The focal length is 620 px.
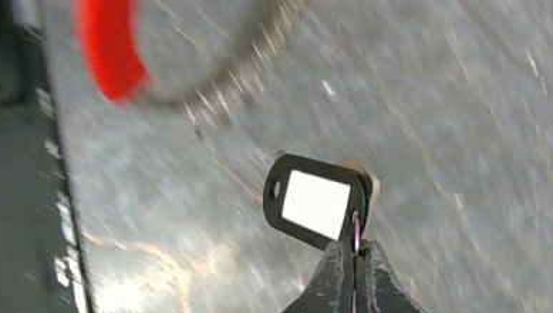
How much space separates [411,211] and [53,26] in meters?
0.25

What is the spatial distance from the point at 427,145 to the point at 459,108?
3.3 cm

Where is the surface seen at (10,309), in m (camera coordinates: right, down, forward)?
(-0.141, 0.082, 0.348)

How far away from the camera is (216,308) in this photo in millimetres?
339

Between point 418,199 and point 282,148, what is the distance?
8.6cm

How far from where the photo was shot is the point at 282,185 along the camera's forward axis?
0.570ft

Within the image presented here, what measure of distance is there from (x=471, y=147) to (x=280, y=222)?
0.728 ft

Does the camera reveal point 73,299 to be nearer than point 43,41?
Yes

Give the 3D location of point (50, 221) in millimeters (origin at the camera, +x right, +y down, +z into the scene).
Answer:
(-125, 37, 364)

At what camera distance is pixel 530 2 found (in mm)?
392

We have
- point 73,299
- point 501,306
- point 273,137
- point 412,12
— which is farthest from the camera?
point 412,12

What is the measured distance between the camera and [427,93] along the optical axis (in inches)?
14.74

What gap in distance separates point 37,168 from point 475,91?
0.26 metres

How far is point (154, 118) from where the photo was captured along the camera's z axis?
384mm

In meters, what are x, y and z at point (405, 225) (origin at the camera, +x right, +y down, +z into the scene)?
(0.075, 0.040, 0.345)

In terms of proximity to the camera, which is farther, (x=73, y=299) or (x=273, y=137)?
(x=273, y=137)

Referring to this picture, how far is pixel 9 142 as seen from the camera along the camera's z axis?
0.38m

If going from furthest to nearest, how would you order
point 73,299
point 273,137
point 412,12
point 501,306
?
point 412,12, point 273,137, point 73,299, point 501,306

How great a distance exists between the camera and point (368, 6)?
40.1 centimetres

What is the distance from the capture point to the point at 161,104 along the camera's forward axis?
15.21 inches

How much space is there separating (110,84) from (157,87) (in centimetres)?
17.8

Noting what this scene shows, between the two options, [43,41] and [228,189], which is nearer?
[228,189]

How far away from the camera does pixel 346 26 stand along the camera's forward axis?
1.301 feet
